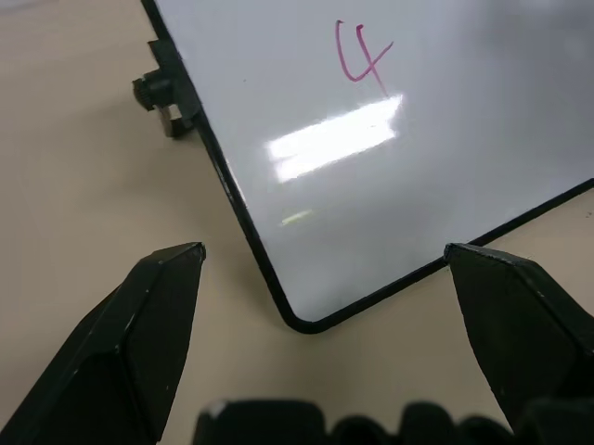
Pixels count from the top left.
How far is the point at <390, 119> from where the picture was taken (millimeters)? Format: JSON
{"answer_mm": 161}
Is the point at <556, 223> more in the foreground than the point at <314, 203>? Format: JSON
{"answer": false}
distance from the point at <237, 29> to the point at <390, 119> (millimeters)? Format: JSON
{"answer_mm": 74}
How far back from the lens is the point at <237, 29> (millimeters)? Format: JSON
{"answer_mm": 148}
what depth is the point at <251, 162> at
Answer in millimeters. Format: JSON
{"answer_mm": 147}
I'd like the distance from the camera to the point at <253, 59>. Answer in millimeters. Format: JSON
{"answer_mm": 149}
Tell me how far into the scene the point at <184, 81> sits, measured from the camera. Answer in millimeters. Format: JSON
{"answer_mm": 141}
